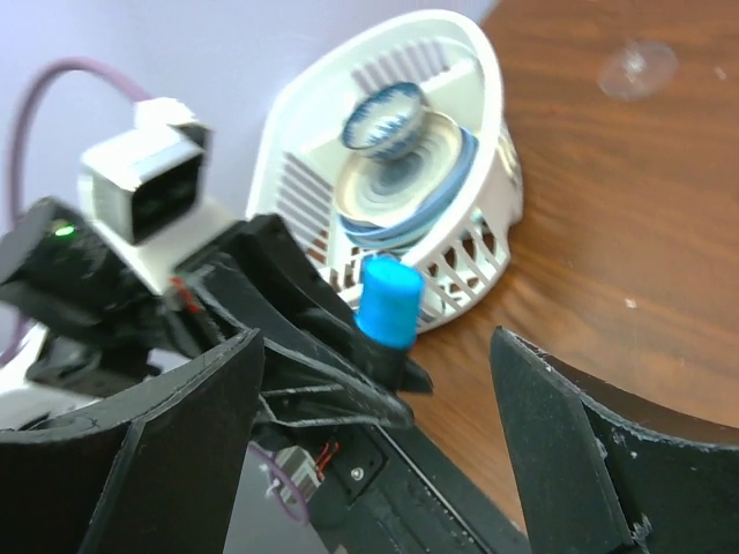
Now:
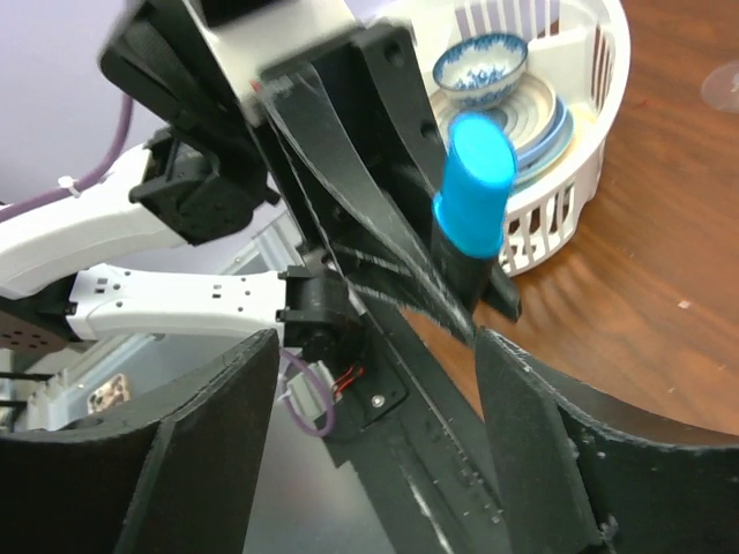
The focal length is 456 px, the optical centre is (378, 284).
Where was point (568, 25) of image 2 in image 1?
[453, 60]
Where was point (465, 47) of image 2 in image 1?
[370, 105]
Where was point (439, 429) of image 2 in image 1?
[422, 491]
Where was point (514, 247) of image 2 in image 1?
[448, 286]
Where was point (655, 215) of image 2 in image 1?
[584, 218]
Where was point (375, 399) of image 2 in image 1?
[355, 473]
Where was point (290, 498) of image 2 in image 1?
out of view
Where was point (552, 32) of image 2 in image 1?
[444, 69]
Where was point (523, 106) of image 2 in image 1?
[435, 144]
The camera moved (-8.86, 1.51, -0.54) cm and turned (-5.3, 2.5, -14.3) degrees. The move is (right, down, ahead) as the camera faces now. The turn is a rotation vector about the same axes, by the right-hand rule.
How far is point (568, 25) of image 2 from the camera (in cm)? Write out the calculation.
In image 1: (453, 60)
Lens distortion: small
With the camera's turn undone = (453, 60) rotated by (5.3, -2.5, 14.3) degrees = (496, 32)
Parallax in x = 496 - 568 = -72 px
Pixels from centre = 496 - 378 = 118 px
Depth = (focal length * move right - pixels from centre * move ahead) / parallax = (456 * (-8.86) - 118 * (-0.54)) / (-72) = (-4040.16 - (-63.72)) / (-72) = -3976.44 / (-72) = 55.2 cm
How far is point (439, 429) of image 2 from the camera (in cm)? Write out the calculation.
In image 1: (422, 491)
Lens distortion: small
With the camera's turn undone = (422, 491) rotated by (5.3, -2.5, 14.3) degrees = (356, 444)
Parallax in x = 356 - 439 = -83 px
Pixels from centre = 356 - 378 = -22 px
Depth = (focal length * move right - pixels from centre * move ahead) / parallax = (456 * (-8.86) - (-22) * (-0.54)) / (-83) = (-4040.16 - 11.88) / (-83) = -4052.04 / (-83) = 48.8 cm
